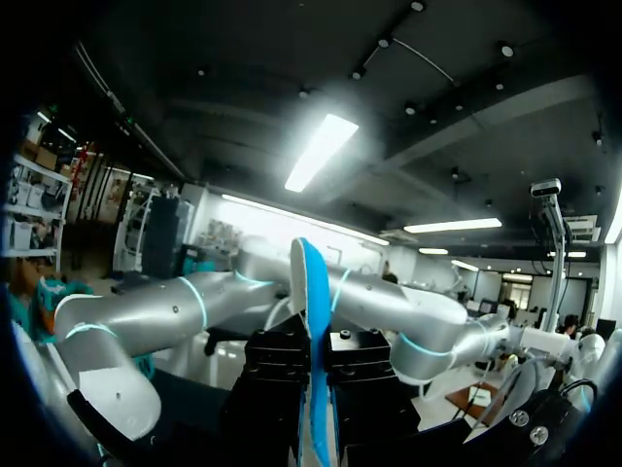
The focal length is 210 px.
The spot at pixel <400, 134> — depth, in metres? A rough figure will do. Number only.
Answer:
2.3
The spot at pixel <248, 159> — depth, in metres? A rough figure will do. Number only.
Answer:
3.9
The spot at pixel <269, 166> — depth, in metres? A rough figure will do. Number only.
Answer:
4.0
The spot at pixel <280, 197> — depth, in metres? A rough figure will do. Number only.
Answer:
5.1
The spot at pixel <427, 127> — depth, in metres? A rough figure will do. Number only.
Answer:
1.8
